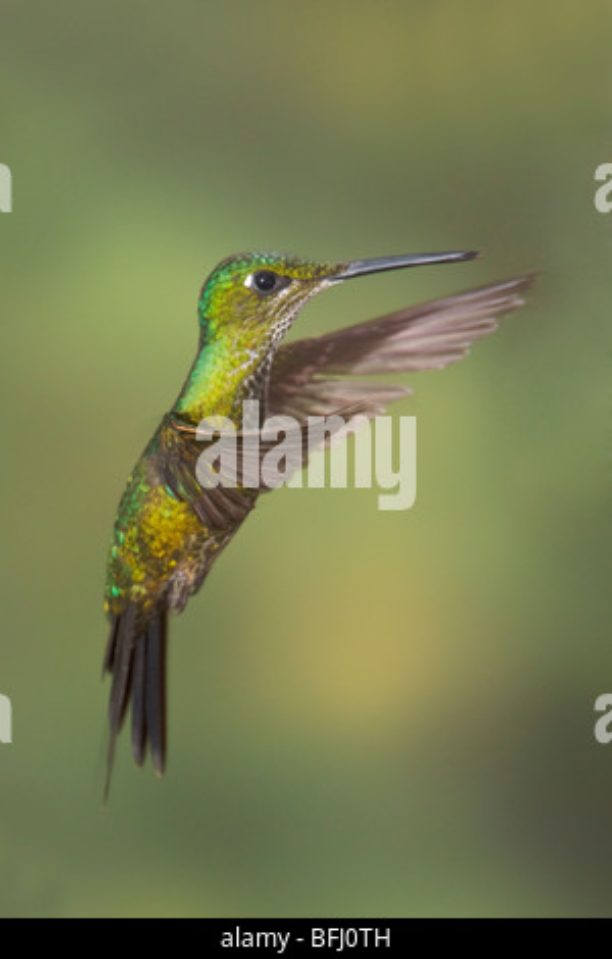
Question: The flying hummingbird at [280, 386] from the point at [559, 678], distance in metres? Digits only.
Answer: 0.108

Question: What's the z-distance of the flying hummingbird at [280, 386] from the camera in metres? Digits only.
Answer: 0.403

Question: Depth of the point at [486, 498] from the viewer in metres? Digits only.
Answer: 0.462

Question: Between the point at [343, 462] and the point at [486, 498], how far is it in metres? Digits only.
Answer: 0.035

